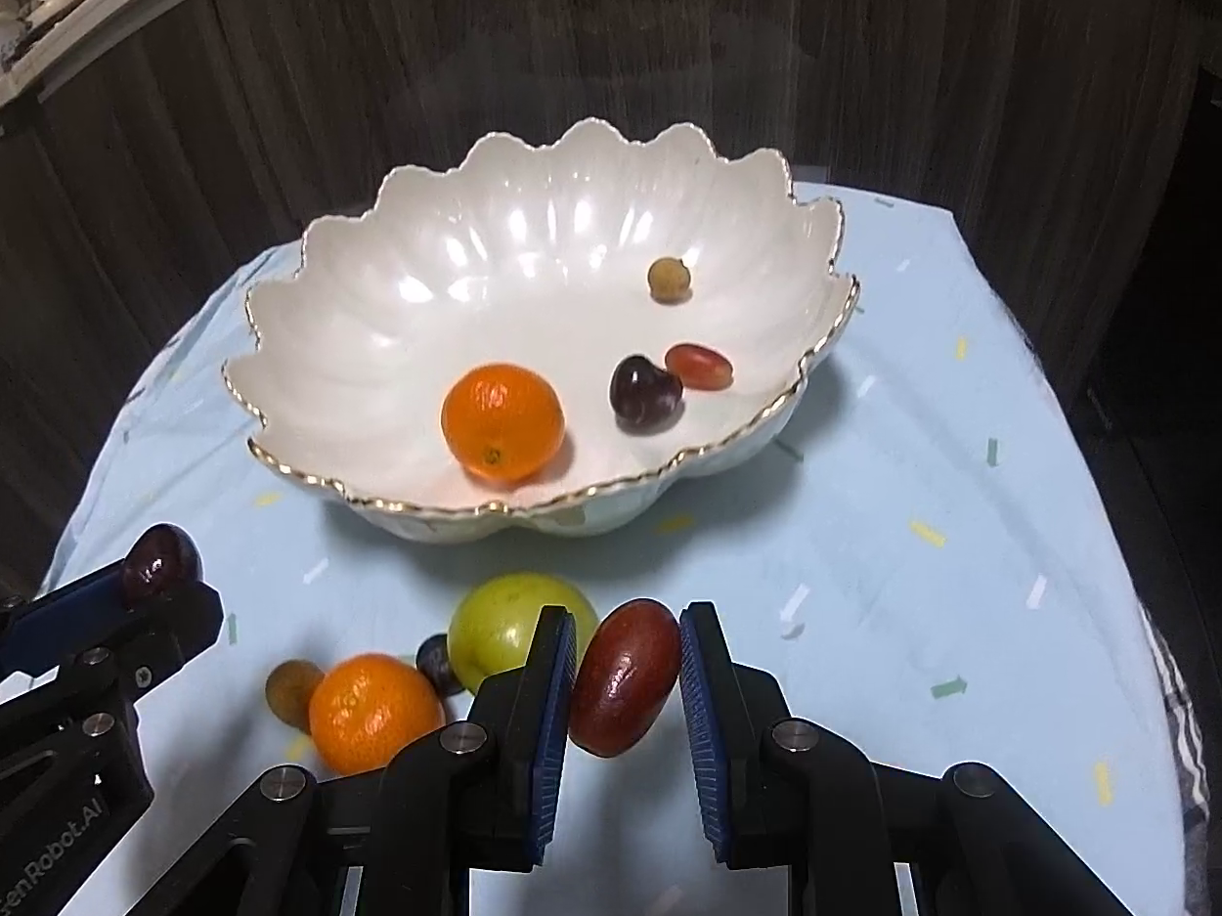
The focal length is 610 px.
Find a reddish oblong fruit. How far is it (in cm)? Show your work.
Pixel: (629, 668)
Endpoints: (583, 658), (667, 697)
Span in the image = √((667 - 583)² + (697 - 658)²) = 93 px
Real span ≈ 1.7 cm
Distance = focal length × real span / span in the image = 610 × 1.7 / 93 = 11.2 cm
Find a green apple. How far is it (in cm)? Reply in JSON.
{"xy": [494, 623], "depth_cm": 16.6}
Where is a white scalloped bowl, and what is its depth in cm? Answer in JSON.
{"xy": [520, 257], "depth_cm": 34.4}
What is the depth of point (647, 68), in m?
0.46
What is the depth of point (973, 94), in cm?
42.9
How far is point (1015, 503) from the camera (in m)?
0.21
